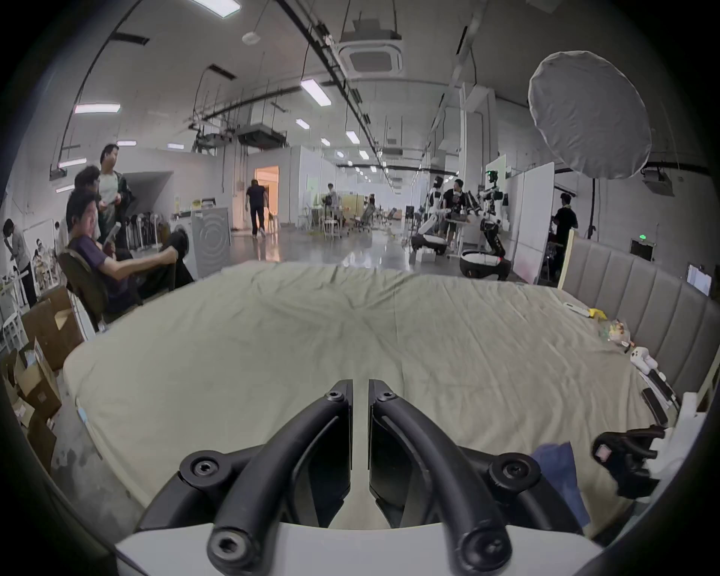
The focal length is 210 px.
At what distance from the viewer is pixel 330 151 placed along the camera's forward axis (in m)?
6.75

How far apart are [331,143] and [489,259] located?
695.8cm

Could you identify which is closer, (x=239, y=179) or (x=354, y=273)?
(x=354, y=273)

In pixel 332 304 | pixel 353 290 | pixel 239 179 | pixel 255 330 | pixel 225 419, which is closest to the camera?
pixel 225 419

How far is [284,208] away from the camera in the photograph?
260.03 inches

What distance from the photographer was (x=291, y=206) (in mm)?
6543

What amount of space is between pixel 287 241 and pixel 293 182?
2810mm

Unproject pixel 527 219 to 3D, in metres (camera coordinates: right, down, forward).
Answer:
(2.583, -1.065, 2.545)

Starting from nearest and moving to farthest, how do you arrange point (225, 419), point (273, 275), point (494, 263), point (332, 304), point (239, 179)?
point (225, 419) < point (332, 304) < point (273, 275) < point (494, 263) < point (239, 179)

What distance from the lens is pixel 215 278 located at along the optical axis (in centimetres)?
85.0

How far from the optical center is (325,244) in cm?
463.0

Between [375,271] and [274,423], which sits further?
[375,271]

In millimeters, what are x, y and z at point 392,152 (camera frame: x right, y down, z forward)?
(1134, -4876, 6627)

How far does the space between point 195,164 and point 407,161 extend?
23.703ft

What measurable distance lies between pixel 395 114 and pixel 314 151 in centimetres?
315.8

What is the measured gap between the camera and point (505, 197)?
2210mm

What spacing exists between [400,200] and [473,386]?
23.199 feet

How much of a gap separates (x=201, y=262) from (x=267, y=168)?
19.504 ft

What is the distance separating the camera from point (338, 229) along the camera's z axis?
18.505ft

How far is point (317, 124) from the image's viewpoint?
5.83m

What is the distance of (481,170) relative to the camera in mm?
4694

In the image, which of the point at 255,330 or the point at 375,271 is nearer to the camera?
the point at 255,330

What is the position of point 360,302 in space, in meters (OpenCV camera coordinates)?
(-0.001, 0.045, 0.694)
